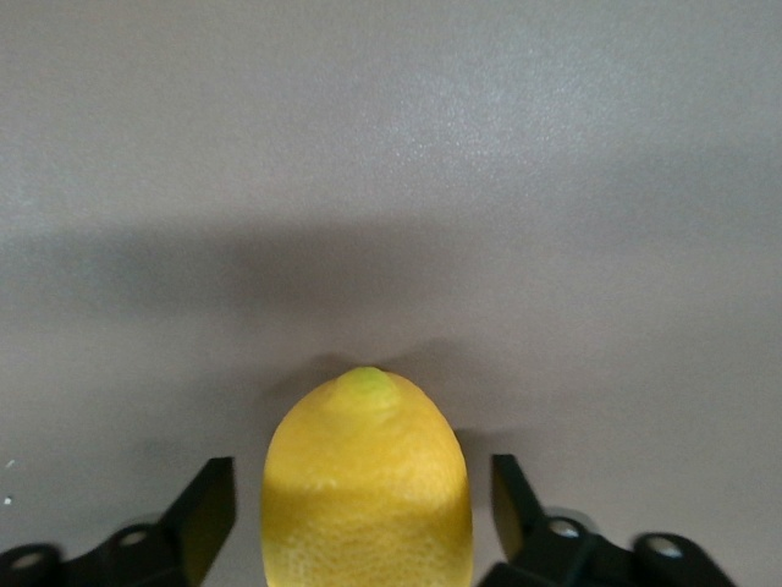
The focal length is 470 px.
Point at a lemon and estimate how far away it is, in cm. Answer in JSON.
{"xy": [364, 492], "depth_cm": 11.8}
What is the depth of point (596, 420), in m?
0.17
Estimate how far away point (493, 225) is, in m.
0.15
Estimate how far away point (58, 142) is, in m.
0.14
